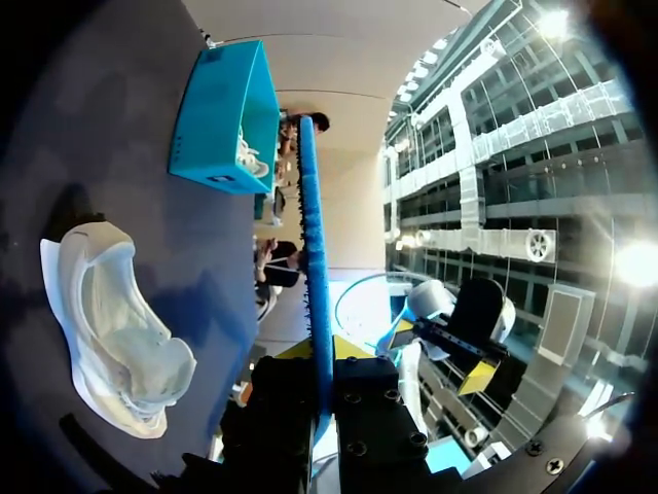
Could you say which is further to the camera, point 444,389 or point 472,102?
point 444,389

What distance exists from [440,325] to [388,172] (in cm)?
721.0

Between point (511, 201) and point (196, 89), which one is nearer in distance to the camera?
point (196, 89)

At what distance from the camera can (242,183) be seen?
0.469 meters

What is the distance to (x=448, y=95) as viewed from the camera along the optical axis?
142.28 inches

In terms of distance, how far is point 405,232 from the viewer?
22.159 ft

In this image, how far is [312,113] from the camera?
2077mm

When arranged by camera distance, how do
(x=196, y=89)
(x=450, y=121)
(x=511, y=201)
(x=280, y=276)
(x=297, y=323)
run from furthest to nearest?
(x=450, y=121) → (x=511, y=201) → (x=297, y=323) → (x=280, y=276) → (x=196, y=89)

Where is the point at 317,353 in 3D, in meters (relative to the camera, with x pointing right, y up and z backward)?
(-0.004, -0.037, -0.073)

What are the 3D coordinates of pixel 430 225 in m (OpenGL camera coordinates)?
(2.963, 0.760, -5.731)

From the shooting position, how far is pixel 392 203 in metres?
6.805

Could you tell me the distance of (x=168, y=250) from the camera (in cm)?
32.2

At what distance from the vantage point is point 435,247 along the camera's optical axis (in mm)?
5349

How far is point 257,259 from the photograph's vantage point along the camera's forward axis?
1.432 meters

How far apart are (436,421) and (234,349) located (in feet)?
22.953

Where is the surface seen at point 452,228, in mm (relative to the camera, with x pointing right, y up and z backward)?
(3248, 603, -4934)

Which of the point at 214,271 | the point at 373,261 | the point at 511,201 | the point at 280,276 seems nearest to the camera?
the point at 214,271

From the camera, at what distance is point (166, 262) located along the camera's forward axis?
1.032ft

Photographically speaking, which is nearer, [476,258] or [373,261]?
[373,261]

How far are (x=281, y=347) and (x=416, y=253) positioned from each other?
5.554 m

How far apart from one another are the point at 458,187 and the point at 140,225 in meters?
5.876

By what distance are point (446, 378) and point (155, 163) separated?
6.616 meters

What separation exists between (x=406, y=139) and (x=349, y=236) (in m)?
5.130
